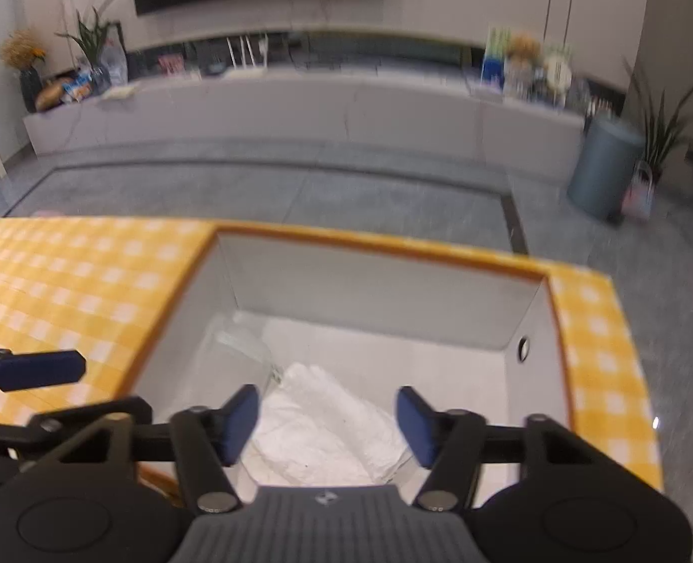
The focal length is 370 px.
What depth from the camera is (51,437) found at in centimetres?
8.6

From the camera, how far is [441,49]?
1.420 meters

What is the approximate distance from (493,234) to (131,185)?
1.493 m

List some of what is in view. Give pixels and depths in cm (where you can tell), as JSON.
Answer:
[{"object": "orange-rimmed white box", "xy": [360, 247], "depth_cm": 30.2}, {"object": "crumpled white cloth", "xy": [325, 428], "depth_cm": 28.4}, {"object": "clear mesh bag", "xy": [245, 342]}, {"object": "yellow checked tablecloth", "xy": [74, 277], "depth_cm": 42.9}]

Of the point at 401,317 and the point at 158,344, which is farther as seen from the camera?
the point at 401,317

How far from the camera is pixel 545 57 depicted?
1.257m

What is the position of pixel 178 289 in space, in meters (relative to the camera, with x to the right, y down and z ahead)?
(-0.130, 0.005, 0.273)

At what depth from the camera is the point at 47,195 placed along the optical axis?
145.7cm

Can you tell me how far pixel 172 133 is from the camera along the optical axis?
1.651 m

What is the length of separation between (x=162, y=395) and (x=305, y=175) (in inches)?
49.78

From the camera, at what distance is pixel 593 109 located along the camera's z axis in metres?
1.264

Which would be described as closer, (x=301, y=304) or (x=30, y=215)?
(x=301, y=304)

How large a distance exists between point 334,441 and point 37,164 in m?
2.653

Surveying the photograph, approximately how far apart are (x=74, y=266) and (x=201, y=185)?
40.99 inches

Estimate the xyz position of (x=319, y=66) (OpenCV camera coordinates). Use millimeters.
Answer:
(-112, -980, 1514)

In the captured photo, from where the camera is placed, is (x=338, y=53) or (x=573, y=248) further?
(x=338, y=53)

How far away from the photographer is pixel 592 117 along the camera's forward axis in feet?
3.868

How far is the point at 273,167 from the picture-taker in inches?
57.95
